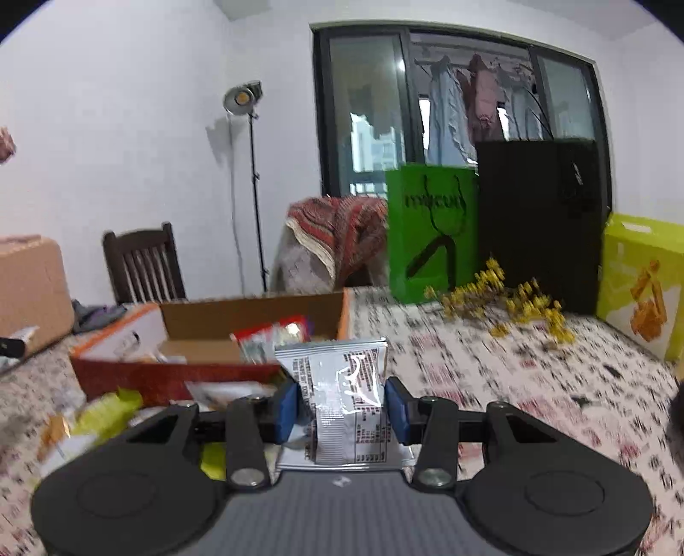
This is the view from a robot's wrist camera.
What distance is the spot at <346, 276> from the camera at?
a: 607 centimeters
b: 357 centimeters
c: 209 centimeters
d: 123 centimeters
d
Give me the depth of the orange box near <141, 377>.
a: 26 centimeters
b: 111 centimeters
c: 54 centimeters
d: 13 centimeters
a
How far back from the lens is the silvery white snack packet near <346, 398>?
a: 4 centimeters
b: 7 centimeters
c: 12 centimeters
c
Say how far the orange box near <141, 377> is from the spot at <317, 366>.
a: 23 centimeters
b: 45 centimeters
a
Where along the depth axis is the green bag near <432, 231>, counting from the camera?
a: 57 centimeters
b: 80 centimeters
a
Can you tell how far the spot at <421, 363> is from the camera?
a: 181 centimeters
b: 83 centimeters
c: 38 centimeters
c
What depth does the camera see the black bag near <539, 218> at?
a: 98 centimeters
b: 69 centimeters
c: 48 centimeters
d: 140 centimeters
c
